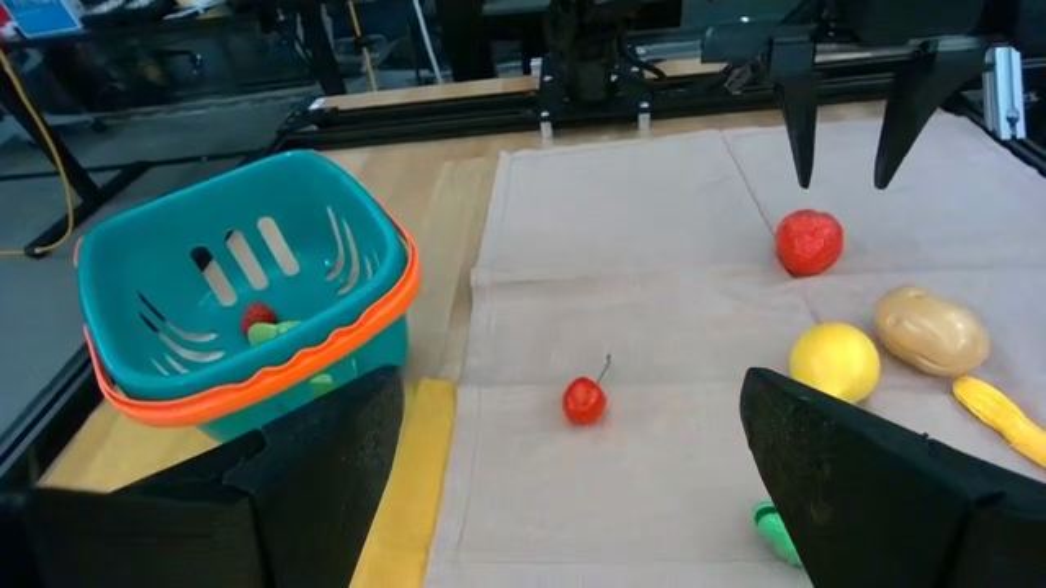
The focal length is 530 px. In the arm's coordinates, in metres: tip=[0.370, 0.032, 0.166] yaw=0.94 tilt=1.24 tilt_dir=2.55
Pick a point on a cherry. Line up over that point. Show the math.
Cherry: at (584, 397)
Spot straight below the gripper: below the image
Error right in the image ≈ 0.003 m
Error up in the image ≈ 0.120 m
Image right, in the arm's axes = (cos(yaw), sin(yaw)) = (cos(0.94), sin(0.94)) = (0.590, 0.808)
Image up, in the arm's axes = (-sin(yaw), cos(yaw)) = (-0.808, 0.590)
Move = error right × image right + error up × image up = 0.003 × (0.590, 0.808) + 0.120 × (-0.808, 0.590) = (-0.095, 0.073) m
Target = tip + move = (0.370, 0.032) + (-0.095, 0.073) = (0.275, 0.105) m
Distance to move = √((-0.095)² + 0.073²) = 0.120 m
Lined up to begin with (within 0.02 m)? 0.120 ≥ 0.02, so no
